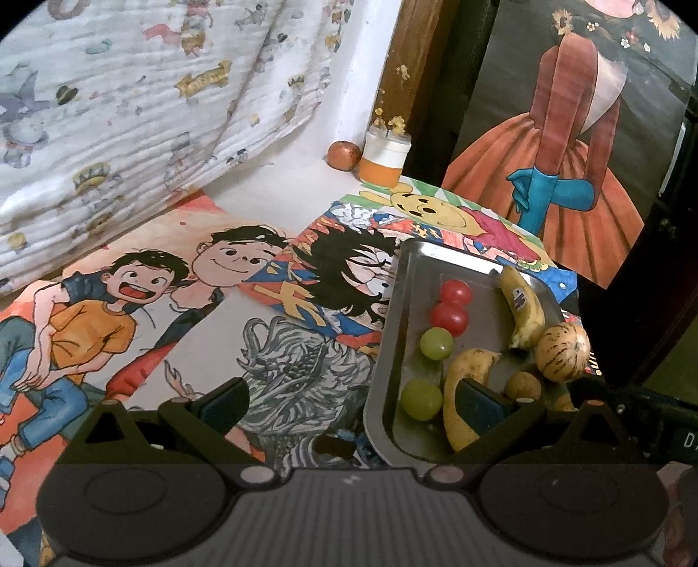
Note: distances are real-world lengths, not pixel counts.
| pixel [616, 218] distance from pixel [221, 243] | 94.7 centimetres |
| Euclidean distance pixel [506, 72] to pixel [403, 110] | 34.3 centimetres |
| camera depth of pixel [607, 245] | 69.9 centimetres |
| pixel [431, 387] camera range | 19.8 centimetres |
| pixel [616, 218] depth value | 64.9 centimetres |
| pixel [221, 243] depth (from camera) | 30.9 centimetres |
| pixel [431, 387] distance from pixel [602, 141] | 84.7 centimetres |
| camera depth of pixel [403, 110] | 56.3 centimetres |
